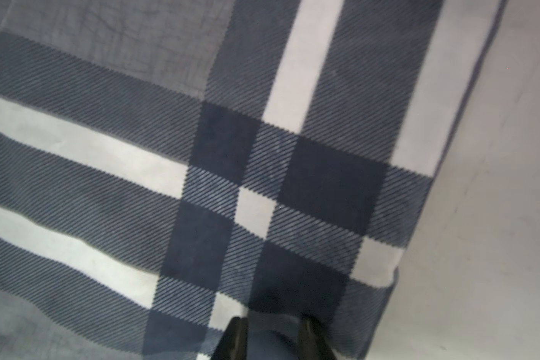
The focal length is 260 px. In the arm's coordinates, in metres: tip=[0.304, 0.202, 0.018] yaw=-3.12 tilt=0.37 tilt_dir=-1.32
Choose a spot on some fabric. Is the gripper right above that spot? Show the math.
Fabric: pixel (198, 117)
Spot straight below the gripper: (267, 319)
Offset right in the image ≈ -0.025 m
Offset up in the image ≈ 0.074 m
Image right, in the arm's axes = (cos(yaw), sin(yaw)) = (cos(-3.12), sin(-3.12)) = (-1.000, -0.022)
Image up, in the arm's axes = (-sin(yaw), cos(yaw)) = (0.022, -1.000)
Move = offset right × image right + offset up × image up = -0.025 × (-1.000, -0.022) + 0.074 × (0.022, -1.000) = (0.027, -0.073) m
New position = tip + move = (0.304, 0.202) + (0.027, -0.073) = (0.331, 0.129) m
Distance to move = √(0.027² + (-0.073)²) = 0.078 m
Lined up (within 0.02 m)? 0.078 ≥ 0.02, so no
